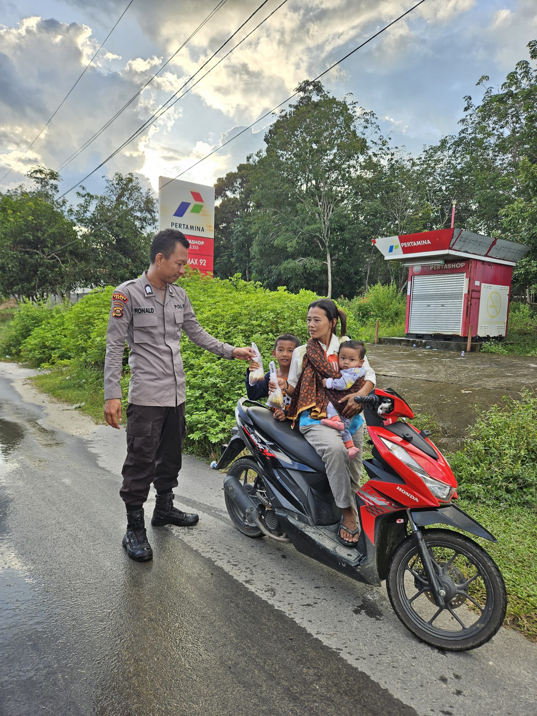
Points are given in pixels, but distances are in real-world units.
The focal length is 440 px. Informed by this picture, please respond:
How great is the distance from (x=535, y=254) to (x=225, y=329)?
39.4 ft

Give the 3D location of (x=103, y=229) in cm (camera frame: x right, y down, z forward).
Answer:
(-1079, -844, 2902)

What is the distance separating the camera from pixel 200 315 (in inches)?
255

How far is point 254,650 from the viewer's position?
214cm

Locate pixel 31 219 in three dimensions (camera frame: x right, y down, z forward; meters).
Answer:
(-13.42, -7.86, 25.06)

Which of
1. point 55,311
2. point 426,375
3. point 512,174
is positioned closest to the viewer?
point 426,375

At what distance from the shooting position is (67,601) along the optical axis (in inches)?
97.5

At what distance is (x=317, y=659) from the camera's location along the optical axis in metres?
2.10

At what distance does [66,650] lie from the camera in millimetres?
2107

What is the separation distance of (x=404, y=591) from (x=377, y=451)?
72 cm

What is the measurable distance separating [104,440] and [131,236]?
26.5 meters

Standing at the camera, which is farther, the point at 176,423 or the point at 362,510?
the point at 176,423

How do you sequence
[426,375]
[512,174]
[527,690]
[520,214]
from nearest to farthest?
[527,690]
[426,375]
[520,214]
[512,174]

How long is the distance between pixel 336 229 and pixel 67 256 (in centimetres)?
1749

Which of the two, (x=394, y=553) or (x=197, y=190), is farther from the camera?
(x=197, y=190)

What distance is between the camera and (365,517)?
2.43 meters

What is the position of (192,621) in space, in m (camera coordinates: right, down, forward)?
(-0.40, 1.39, 2.33)

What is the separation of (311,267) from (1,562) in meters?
28.1

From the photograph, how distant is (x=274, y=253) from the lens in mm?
32875

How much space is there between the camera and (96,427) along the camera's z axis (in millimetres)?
6750

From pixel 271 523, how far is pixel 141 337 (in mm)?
1568

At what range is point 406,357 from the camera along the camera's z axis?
10.2 metres
